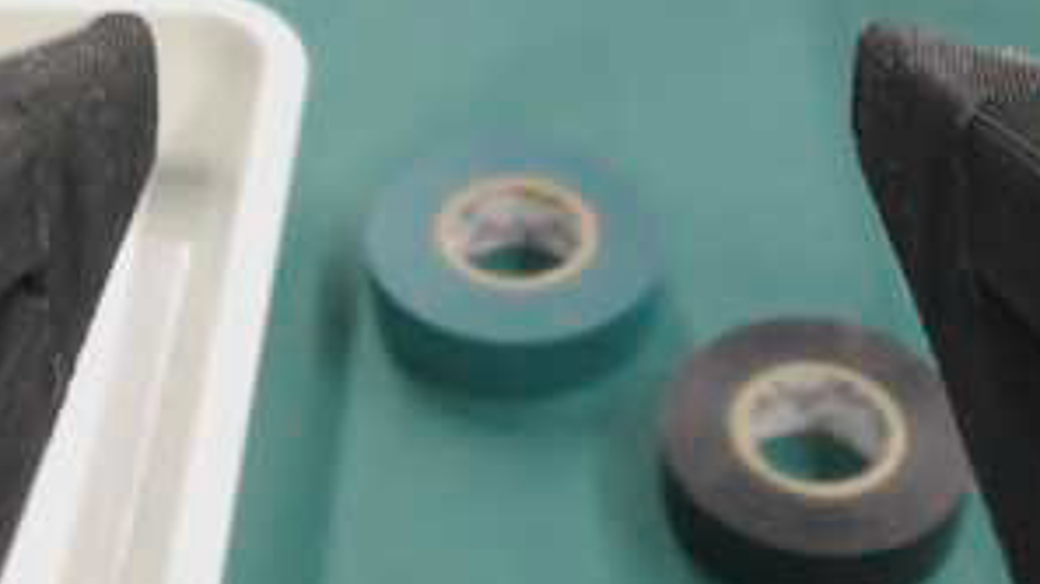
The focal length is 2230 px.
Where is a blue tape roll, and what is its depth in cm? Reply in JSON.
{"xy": [512, 260], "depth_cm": 53.6}
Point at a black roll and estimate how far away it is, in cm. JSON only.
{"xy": [849, 533], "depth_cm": 45.4}
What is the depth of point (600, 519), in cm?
47.8
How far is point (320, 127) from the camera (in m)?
0.580
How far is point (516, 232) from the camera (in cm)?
53.8
